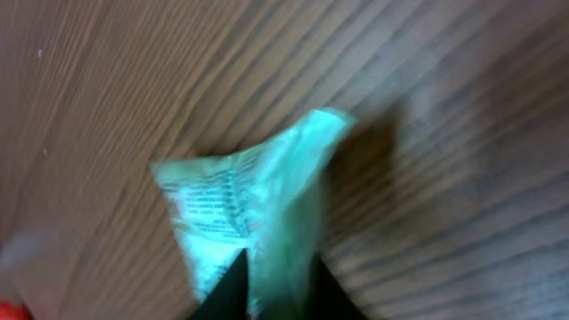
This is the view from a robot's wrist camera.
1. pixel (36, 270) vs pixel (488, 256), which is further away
pixel (36, 270)
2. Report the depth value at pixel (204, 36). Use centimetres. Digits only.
15.3
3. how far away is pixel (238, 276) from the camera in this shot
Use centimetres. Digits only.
7.5
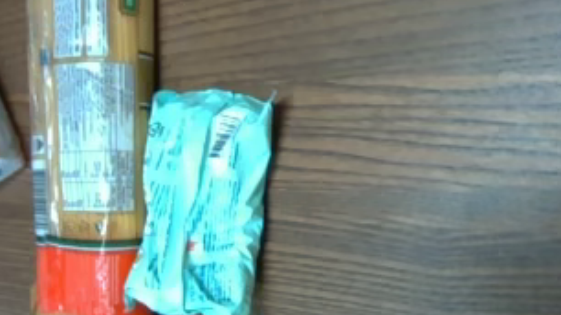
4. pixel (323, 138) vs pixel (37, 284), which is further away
pixel (37, 284)
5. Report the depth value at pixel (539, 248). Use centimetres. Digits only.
25.9
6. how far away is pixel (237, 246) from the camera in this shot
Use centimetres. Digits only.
30.6
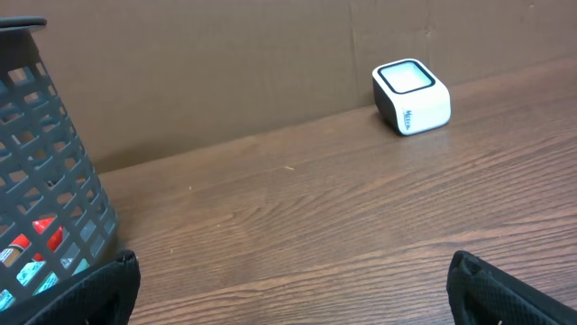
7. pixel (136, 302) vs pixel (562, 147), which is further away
pixel (562, 147)
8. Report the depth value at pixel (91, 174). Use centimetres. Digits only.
34.8
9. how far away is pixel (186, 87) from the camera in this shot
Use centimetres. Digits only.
58.2
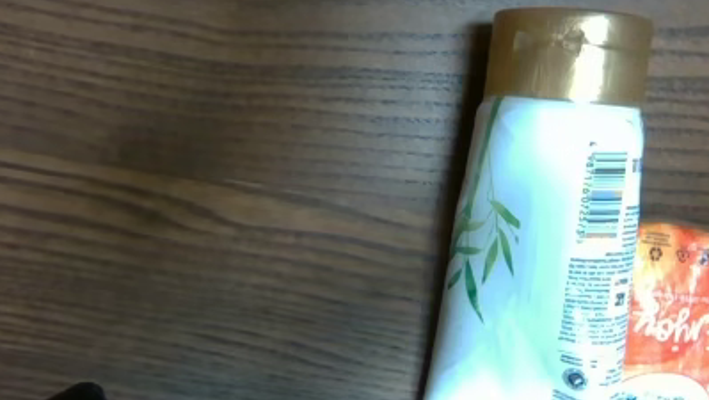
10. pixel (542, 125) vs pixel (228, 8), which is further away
pixel (228, 8)
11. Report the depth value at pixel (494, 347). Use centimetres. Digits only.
18.2
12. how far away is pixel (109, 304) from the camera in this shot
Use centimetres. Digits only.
21.4
